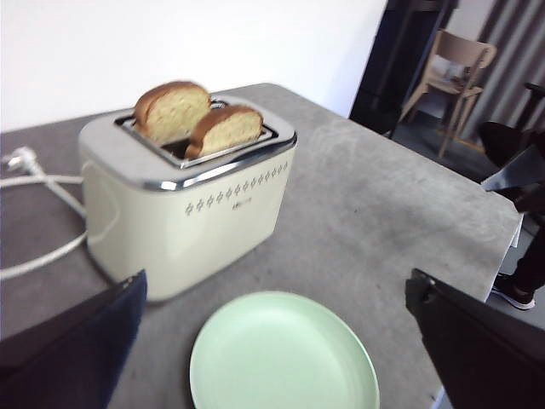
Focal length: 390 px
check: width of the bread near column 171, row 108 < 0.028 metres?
no
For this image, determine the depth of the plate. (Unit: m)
0.444
